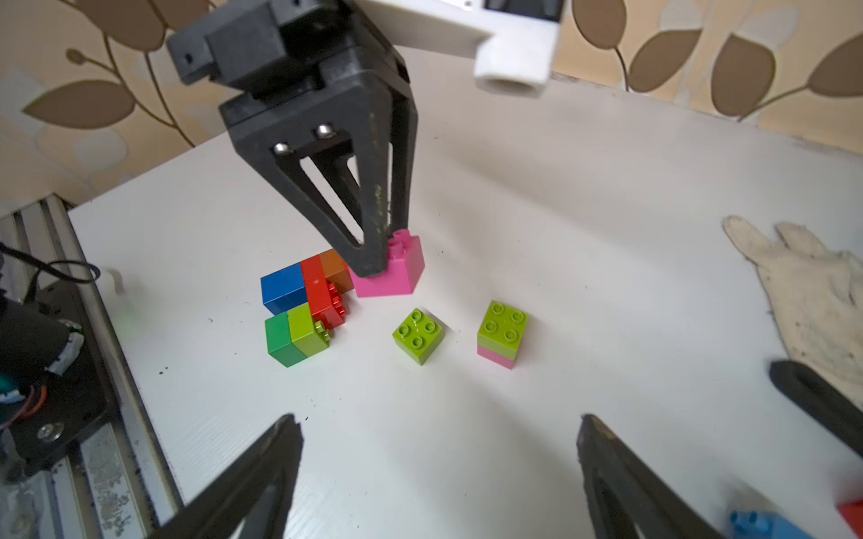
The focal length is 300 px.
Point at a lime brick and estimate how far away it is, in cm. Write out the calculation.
Position in the image: (418, 335)
Opposite edges: (403, 321), (434, 349)
Apparent span = √((434 - 403)² + (349 - 321)²) = 42 px
True span ≈ 3.4 cm
Depth = focal length · true span / apparent span = 300 · 3.4 / 42 = 24.3 cm
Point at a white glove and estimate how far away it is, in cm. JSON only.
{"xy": [795, 274], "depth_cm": 26.4}
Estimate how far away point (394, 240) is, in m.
0.175
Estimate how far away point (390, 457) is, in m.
0.223
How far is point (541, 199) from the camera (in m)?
0.367
